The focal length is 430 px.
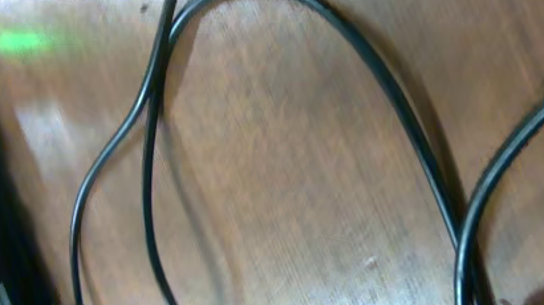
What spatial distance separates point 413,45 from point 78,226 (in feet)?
0.576

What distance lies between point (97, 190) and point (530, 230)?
0.168 meters

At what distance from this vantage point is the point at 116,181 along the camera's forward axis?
0.183m

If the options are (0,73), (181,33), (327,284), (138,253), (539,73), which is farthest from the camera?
(0,73)

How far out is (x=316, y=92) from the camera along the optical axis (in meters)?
0.115

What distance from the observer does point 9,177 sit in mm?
246

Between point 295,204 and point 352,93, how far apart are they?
3.7cm

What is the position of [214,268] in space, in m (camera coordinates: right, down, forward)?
(-0.020, 0.041, 0.153)

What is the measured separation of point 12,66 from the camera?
0.221 m

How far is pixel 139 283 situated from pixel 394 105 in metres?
0.138

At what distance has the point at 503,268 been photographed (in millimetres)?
91

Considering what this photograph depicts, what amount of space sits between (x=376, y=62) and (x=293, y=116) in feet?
0.096

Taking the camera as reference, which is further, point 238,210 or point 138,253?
point 138,253

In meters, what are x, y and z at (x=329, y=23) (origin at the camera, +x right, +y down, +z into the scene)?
(0.015, -0.033, 0.110)

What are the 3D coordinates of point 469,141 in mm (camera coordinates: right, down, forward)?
(44, -3, 92)

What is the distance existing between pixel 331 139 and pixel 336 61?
0.067 feet

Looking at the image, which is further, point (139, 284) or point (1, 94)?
point (1, 94)

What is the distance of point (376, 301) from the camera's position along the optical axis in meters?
0.113

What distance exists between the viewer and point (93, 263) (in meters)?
0.207

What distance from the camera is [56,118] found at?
20.4 cm

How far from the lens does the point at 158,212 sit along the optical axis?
0.551ft

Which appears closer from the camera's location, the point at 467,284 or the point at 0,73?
the point at 467,284

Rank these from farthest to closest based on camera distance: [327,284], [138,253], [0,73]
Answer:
[0,73] > [138,253] > [327,284]
